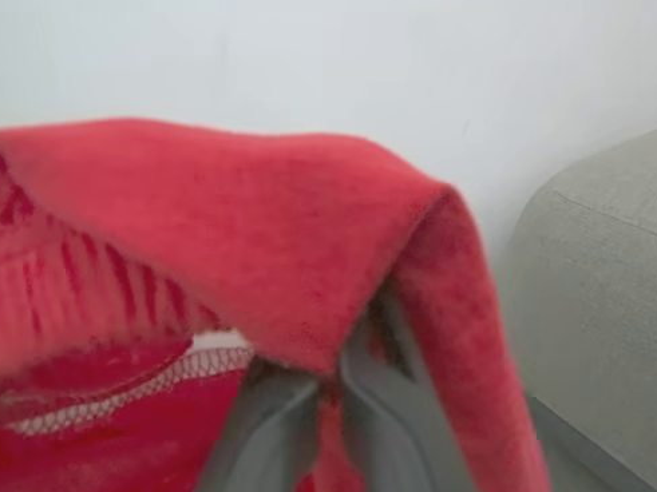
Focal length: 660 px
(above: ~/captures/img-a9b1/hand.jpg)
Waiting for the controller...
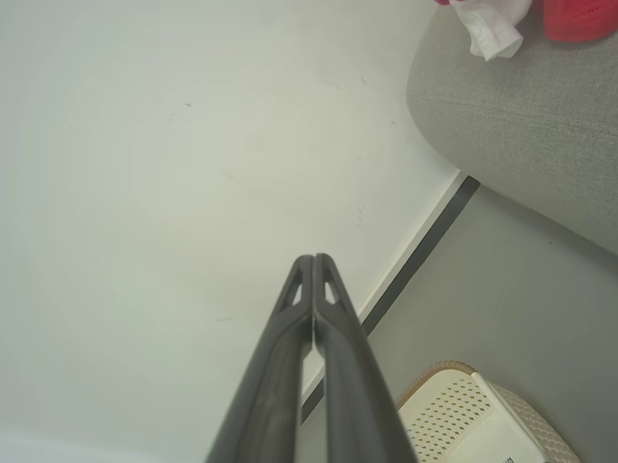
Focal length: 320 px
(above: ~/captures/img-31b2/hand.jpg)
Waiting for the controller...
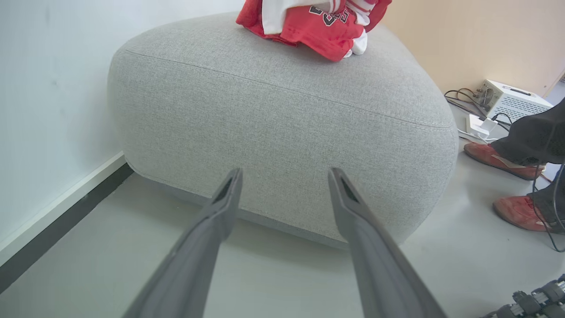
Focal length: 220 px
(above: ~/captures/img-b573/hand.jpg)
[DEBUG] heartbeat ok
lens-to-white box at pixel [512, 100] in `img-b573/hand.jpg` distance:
39 inches
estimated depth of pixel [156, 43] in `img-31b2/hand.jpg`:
18 inches
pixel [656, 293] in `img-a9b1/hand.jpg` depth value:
21 inches
